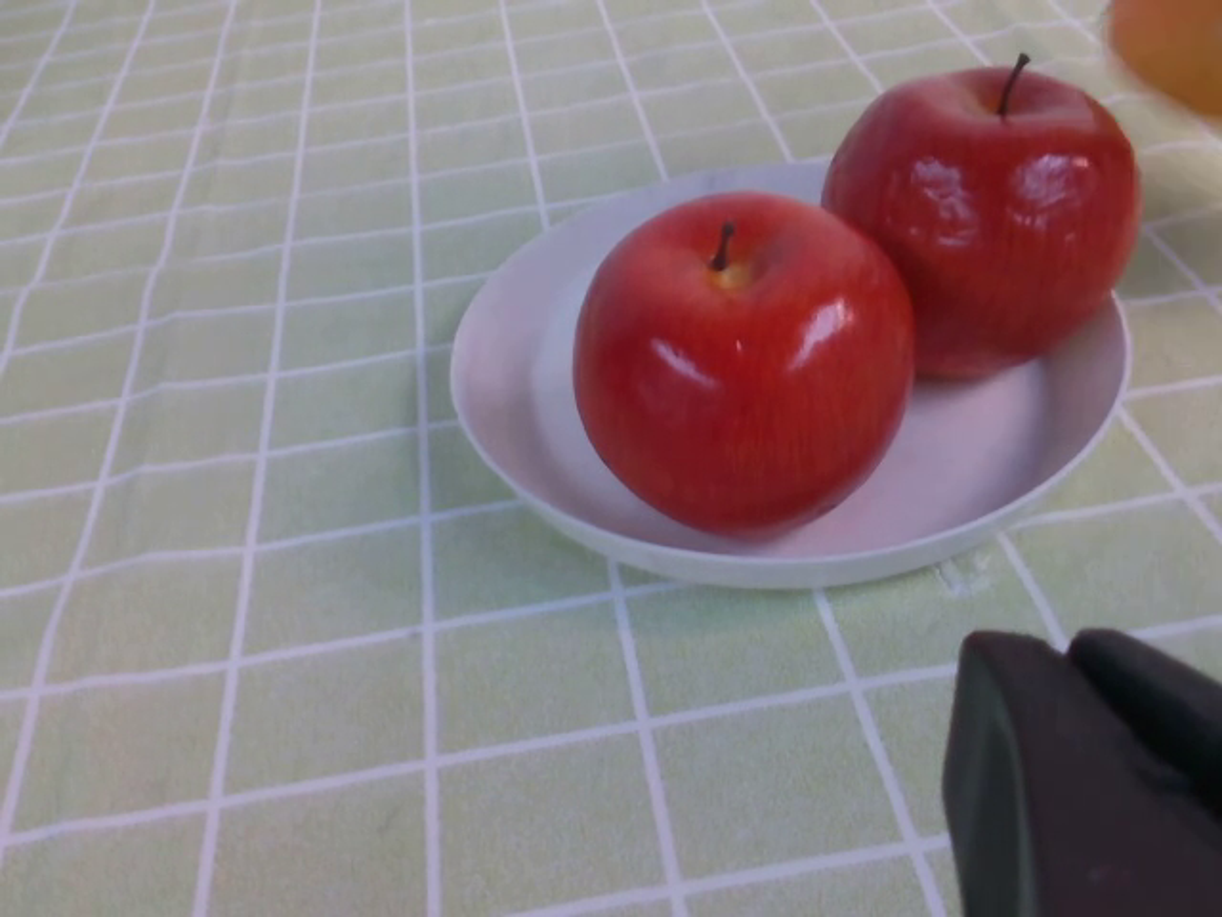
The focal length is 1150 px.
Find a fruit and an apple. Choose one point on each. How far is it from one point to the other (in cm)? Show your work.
Fruit: pixel (1165, 39), depth ≈ 33.3 cm
Apple: pixel (745, 342), depth ≈ 24.4 cm
Difference in the image plane ≈ 16.3 cm
Depth difference = 33.3 − 24.4 = 8.9 cm
Straight-line distance = √(difference in the image plane² + depth difference²) = √(16.3² + 8.9²) = 18.6 cm
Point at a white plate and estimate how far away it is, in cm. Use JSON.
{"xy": [986, 447], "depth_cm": 30.9}
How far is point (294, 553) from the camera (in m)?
0.31
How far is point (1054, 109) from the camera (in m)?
0.29
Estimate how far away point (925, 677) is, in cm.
26.2
